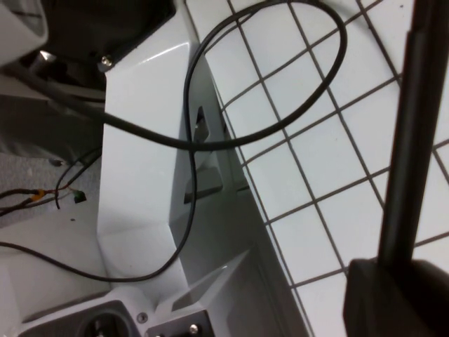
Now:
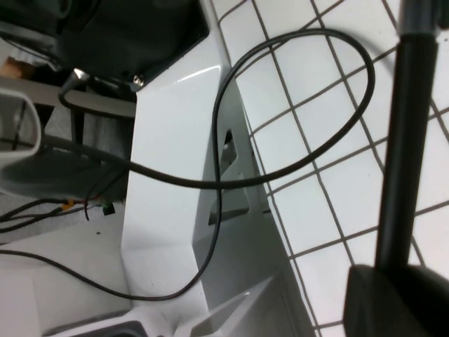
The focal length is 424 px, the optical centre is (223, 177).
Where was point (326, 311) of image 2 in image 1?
[301, 270]
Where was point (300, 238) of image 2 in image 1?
[274, 203]
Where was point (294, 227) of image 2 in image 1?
[268, 194]
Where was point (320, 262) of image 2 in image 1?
[294, 224]
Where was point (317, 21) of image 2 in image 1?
out of view
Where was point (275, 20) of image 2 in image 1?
out of view
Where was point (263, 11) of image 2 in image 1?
out of view
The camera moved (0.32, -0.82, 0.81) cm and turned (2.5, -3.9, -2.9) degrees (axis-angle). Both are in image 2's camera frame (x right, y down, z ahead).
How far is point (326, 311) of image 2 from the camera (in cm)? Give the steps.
Match in image 1: (301, 270)
Lens distortion: small
Corrected for the turn = (301, 270) rotated by (-2.5, 3.9, 2.9) degrees = (327, 296)
Shift in y = 296 - 311 = -15 px
Pixels from centre = 296 - 177 = 119 px
Depth = (focal length * move down - pixels from centre * move ahead) / shift = (424 * (-0.82) - 119 * 0.81) / (-15) = (-347.68 - 96.39) / (-15) = -444.07 / (-15) = 29.6 cm
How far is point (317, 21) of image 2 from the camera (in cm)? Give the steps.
Match in image 1: out of view, so can't triangulate
Estimated depth ≈ 32.2 cm
